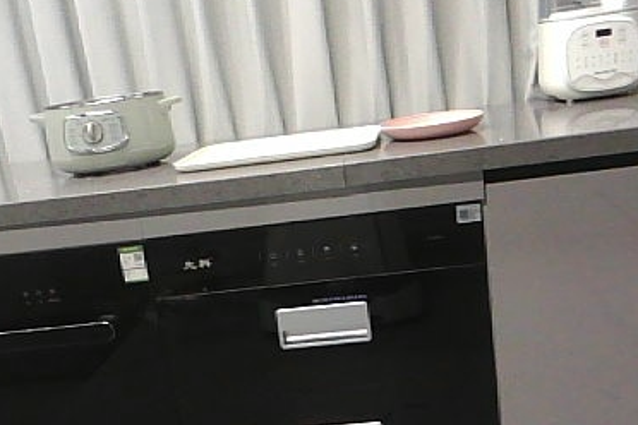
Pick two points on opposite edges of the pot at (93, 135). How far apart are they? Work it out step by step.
True size ~ 23.8 cm
Endpoints: (47, 141), (171, 125)
Size in the image = sqrt((171 - 47)**2 + (141 - 125)**2) = 125 px
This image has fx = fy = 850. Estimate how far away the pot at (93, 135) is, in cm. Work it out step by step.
Distance from the camera = focal length * true size / size in the image = 850 * 23.8 / 125 = 161.8 cm
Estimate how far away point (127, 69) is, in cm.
203.3
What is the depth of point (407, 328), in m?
1.501
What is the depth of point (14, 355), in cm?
156.7
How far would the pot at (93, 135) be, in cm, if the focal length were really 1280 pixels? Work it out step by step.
Distance from the camera = focal length * true size / size in the image = 1280 * 23.8 / 125 = 243.7 cm
